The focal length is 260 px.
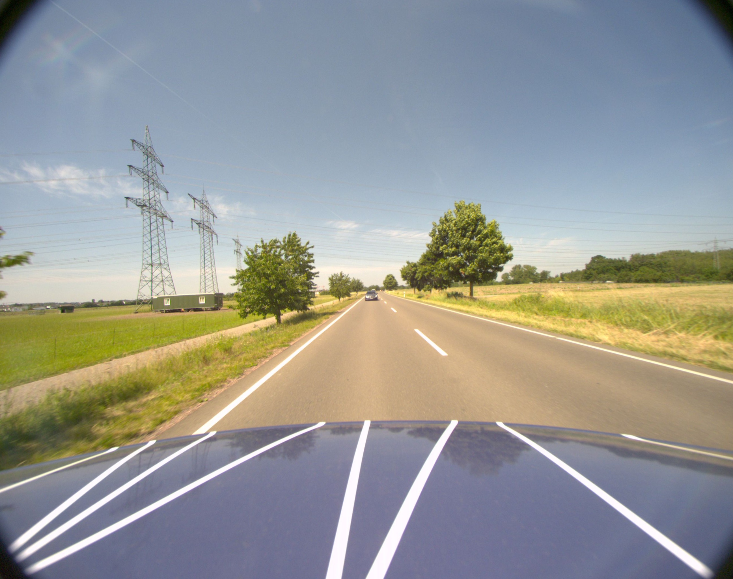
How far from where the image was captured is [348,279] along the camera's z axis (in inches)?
1821

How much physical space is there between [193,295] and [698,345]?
60107 millimetres

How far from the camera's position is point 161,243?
60.6 meters

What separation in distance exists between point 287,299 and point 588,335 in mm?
13594

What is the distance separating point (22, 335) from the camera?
22112 millimetres

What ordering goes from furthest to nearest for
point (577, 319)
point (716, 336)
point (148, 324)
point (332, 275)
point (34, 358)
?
1. point (332, 275)
2. point (148, 324)
3. point (34, 358)
4. point (577, 319)
5. point (716, 336)

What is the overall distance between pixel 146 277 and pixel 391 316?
6526 cm

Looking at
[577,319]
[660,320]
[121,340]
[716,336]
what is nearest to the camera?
[716,336]

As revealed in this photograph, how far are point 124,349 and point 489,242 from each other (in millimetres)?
25555

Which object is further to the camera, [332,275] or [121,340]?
[332,275]

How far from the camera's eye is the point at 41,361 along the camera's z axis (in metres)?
12.1

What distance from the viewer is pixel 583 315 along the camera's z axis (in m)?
10.0

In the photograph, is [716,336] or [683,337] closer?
[716,336]

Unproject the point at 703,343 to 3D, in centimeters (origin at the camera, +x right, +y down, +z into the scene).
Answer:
(777, 118, 597)

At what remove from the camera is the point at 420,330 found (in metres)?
10.3

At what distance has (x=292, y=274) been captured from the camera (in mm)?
16953

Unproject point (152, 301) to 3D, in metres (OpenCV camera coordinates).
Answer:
(-51.16, 2.10, 61.17)

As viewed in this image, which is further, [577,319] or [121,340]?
[121,340]

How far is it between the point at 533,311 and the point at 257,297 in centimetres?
1437

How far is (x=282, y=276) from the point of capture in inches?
561

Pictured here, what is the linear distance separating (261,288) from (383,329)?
7.77m

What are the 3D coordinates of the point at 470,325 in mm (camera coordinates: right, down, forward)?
(4422, 1429, 11081)

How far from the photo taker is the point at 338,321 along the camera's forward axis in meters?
14.2
